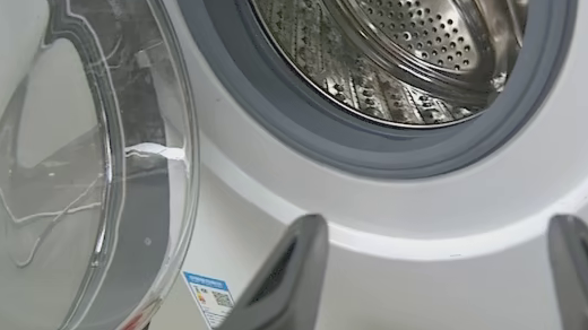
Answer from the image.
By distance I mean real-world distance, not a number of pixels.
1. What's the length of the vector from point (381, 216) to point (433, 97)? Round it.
33 centimetres.
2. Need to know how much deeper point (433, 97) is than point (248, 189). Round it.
20 centimetres.
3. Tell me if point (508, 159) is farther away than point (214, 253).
No.
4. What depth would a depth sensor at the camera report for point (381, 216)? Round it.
54 centimetres.
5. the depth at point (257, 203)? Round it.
60 centimetres.
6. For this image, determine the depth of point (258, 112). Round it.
56 centimetres.
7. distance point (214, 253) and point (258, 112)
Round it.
21 centimetres.
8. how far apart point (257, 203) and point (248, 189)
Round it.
2 centimetres.
